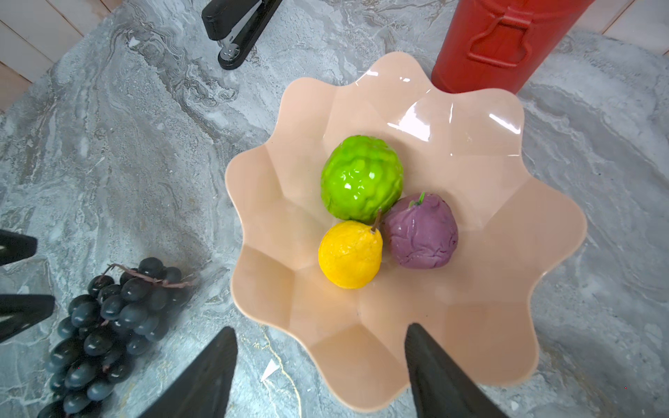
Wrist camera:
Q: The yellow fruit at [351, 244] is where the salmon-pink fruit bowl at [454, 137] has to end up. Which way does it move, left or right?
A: left
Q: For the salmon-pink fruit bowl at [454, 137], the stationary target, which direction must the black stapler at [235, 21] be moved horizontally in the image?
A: right
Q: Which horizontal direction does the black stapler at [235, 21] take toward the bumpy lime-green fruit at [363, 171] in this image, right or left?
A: right
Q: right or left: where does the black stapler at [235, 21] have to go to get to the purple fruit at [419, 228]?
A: right
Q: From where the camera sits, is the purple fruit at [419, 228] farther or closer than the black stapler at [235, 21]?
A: closer
